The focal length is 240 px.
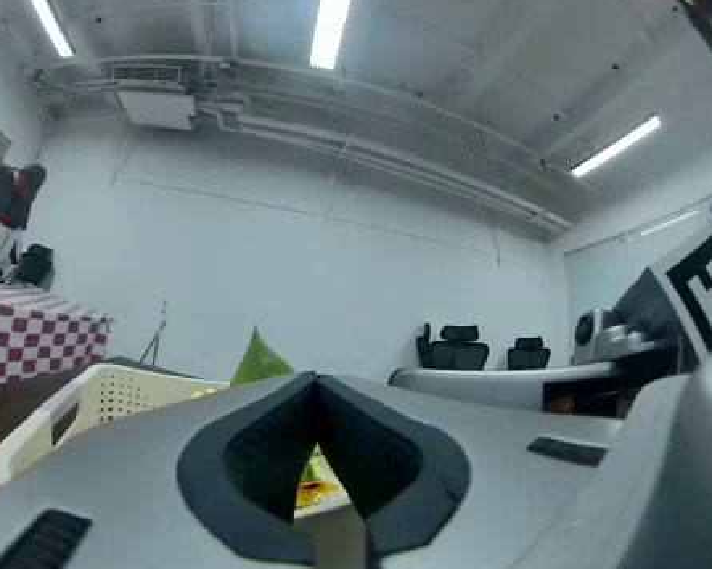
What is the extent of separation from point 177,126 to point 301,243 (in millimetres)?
1955

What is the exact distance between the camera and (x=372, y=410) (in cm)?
8.7

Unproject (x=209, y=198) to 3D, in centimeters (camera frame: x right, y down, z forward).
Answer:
(-149.7, -86.2, 211.0)

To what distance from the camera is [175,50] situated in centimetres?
138.9

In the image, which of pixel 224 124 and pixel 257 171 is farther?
pixel 257 171

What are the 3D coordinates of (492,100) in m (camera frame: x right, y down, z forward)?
(1.761, -2.148, 2.312)

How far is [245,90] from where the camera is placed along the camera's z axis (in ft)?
5.96

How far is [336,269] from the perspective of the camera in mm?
2431

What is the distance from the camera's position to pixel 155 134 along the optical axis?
1.95m

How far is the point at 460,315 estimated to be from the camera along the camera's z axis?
281.0 centimetres

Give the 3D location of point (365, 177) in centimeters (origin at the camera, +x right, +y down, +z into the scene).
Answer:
(13.7, -125.6, 270.4)

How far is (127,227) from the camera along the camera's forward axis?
178.1 centimetres

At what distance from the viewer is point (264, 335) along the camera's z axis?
2.13 meters

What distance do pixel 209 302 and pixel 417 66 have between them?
3.27 metres

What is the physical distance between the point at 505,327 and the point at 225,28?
4.64 metres

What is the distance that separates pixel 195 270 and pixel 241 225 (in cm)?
63.7

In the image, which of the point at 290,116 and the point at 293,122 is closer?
the point at 293,122

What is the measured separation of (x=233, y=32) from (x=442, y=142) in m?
2.86

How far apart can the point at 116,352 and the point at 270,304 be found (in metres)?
1.59

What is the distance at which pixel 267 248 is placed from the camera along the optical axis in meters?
2.24

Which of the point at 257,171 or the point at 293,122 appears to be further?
the point at 257,171
